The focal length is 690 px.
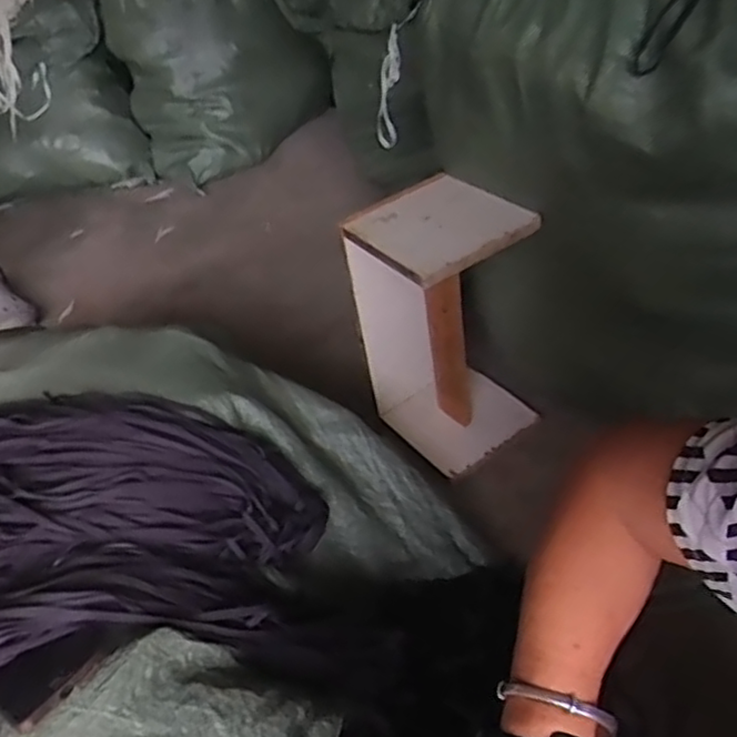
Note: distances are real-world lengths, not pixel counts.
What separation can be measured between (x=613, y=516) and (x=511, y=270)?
2.591ft

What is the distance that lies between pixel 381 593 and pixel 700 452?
652 mm

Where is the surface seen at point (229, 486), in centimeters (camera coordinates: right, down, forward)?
(-15.6, 13.2, 77.6)

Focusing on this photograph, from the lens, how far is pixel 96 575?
64.2 cm

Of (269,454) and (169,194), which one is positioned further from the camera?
(169,194)

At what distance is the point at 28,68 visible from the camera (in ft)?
7.350

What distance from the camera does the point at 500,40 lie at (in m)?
0.877

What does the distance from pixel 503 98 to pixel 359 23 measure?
748mm

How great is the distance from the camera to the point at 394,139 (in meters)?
1.552

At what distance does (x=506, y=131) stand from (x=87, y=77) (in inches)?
74.18

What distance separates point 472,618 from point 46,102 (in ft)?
7.165

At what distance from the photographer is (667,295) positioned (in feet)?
2.908

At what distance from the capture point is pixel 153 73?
7.464ft

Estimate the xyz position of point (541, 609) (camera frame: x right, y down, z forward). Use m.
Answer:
(0.096, 0.134, 0.386)

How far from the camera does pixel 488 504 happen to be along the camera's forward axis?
3.721ft

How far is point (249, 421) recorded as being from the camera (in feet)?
2.952

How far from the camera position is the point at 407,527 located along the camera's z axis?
100.3cm

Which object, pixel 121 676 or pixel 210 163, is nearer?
pixel 121 676

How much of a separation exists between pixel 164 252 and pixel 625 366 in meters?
1.549

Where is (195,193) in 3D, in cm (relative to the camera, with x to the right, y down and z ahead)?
(-59.8, -60.6, 240.2)

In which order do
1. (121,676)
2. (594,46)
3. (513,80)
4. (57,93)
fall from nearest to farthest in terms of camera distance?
(121,676)
(594,46)
(513,80)
(57,93)

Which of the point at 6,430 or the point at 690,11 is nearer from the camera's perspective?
the point at 690,11

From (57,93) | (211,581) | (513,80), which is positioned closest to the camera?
(211,581)
